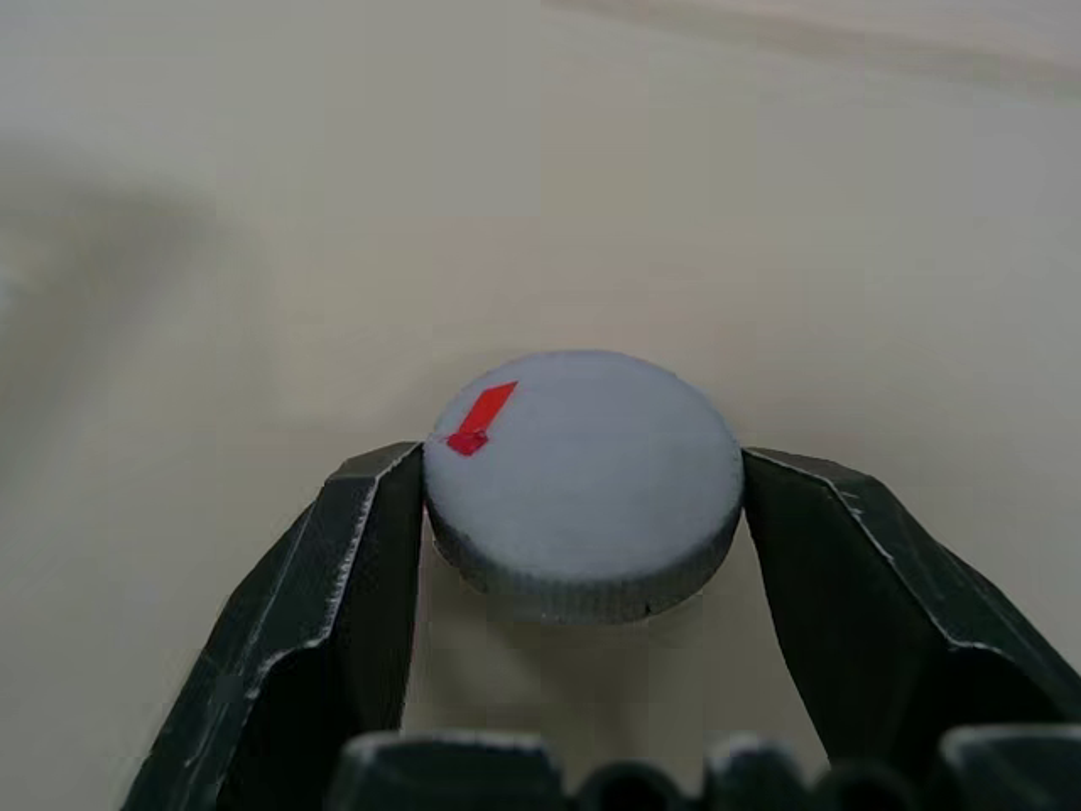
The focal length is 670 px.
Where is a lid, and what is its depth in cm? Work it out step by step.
Location: (585, 482)
Edge pixels: (426, 487), (742, 487)
Apparent size = 742 - 426 = 316 px
True size ≈ 4.3 cm
Depth = focal length · true size / apparent size = 670 · 4.3 / 316 = 9.1 cm
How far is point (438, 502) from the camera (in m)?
0.091
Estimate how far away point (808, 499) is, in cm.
7.9
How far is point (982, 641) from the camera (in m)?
0.059
